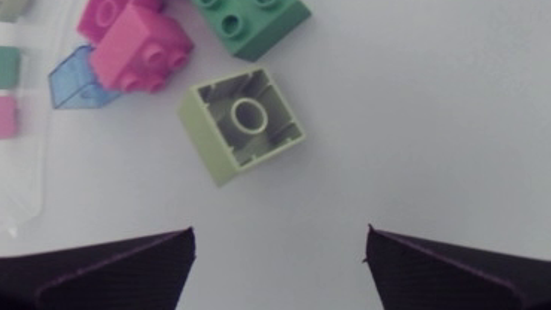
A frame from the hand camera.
Quick one: is the green brick seen at [236, 114] under 2 centimetres wide? Reply YES or NO.

NO.

How much distance separates the camera from the green brick seen at [236, 114] in cm?

Roughly 11.4 centimetres.

